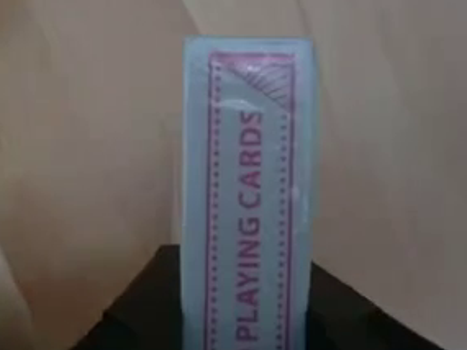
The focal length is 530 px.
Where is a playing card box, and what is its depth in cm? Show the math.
Pixel: (246, 237)
Opposite edges: (180, 250), (310, 253)
Span in pixels = sqrt((310 - 180)^2 + (253 - 250)^2) = 130 px
Real span ≈ 1.8 cm
Depth = focal length * real span / span in pixels = 530 * 1.8 / 130 = 7.3 cm
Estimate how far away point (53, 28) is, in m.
0.172
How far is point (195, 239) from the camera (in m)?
0.074
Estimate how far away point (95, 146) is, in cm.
16.9
